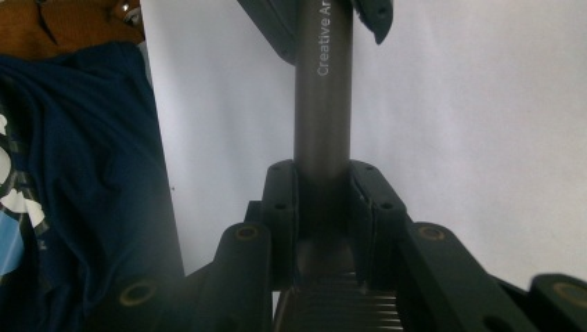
Question: Estimate the camera's range to the tube at pixel (321, 104).
[a] 8.0 centimeters
[b] 17.1 centimeters
[c] 3.7 centimeters
[d] 36.6 centimeters
Answer: a

Question: Along the viewing direction, how far away is the point at (152, 202)?
[a] 14.7 centimeters
[b] 26.0 centimeters
Answer: b

Question: How much distance separates the camera from the point at (72, 112)?
[a] 16.3 centimeters
[b] 5.9 centimeters
[c] 9.8 centimeters
[d] 27.0 centimeters
Answer: d

Question: Which sits further from the lens, the point at (227, 72) or the point at (319, 85)?
[a] the point at (227, 72)
[b] the point at (319, 85)
Answer: a

Question: Estimate the real-world distance between the point at (72, 112) and the tube at pixel (321, 104).
[a] 54.9 centimeters
[b] 14.5 centimeters
[c] 28.2 centimeters
Answer: c

Question: Check which of the point at (386, 263) and the point at (223, 43) is farther from the camera.
[a] the point at (223, 43)
[b] the point at (386, 263)
Answer: a

Question: What's the distance from my viewpoint to the point at (170, 89)?
[a] 28.6 centimeters
[b] 17.2 centimeters
Answer: b

Question: Using depth, how far is the point at (319, 85) from the point at (386, 263)?
[a] 4.8 centimeters
[b] 8.3 centimeters
Answer: a

